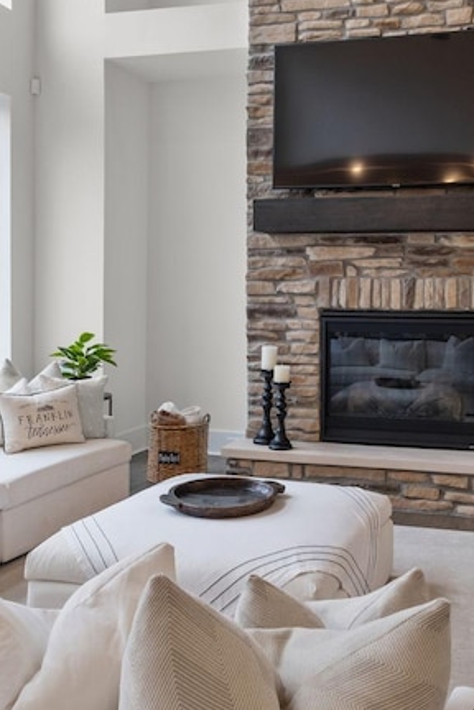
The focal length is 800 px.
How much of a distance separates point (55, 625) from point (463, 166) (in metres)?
3.89

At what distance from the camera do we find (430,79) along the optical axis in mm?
4429

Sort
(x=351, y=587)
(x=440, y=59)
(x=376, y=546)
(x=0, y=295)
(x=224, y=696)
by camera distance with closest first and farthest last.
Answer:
1. (x=224, y=696)
2. (x=351, y=587)
3. (x=376, y=546)
4. (x=440, y=59)
5. (x=0, y=295)

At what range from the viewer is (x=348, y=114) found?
4.62m

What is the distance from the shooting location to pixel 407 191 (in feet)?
15.0

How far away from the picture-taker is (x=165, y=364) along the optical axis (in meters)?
6.22

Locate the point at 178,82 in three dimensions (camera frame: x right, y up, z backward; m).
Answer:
(-0.43, 2.05, -6.00)

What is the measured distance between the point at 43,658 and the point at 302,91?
13.8ft

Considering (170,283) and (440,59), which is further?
(170,283)

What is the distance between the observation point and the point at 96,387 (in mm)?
4498

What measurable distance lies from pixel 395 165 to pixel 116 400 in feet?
8.55

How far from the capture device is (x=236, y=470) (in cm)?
480

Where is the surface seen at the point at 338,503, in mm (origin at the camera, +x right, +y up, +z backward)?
(383, -549, -2993)

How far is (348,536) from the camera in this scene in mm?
2671

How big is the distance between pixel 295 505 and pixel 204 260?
10.9 ft

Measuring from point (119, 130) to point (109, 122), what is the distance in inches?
6.1

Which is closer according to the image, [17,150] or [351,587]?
[351,587]

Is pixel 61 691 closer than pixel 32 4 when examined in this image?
Yes

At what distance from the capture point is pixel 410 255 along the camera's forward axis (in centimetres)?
461

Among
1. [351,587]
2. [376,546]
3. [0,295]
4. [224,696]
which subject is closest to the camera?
[224,696]

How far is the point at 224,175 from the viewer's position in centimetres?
590

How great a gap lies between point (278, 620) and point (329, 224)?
370 cm

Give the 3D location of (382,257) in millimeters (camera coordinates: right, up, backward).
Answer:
(871, 588, -4671)
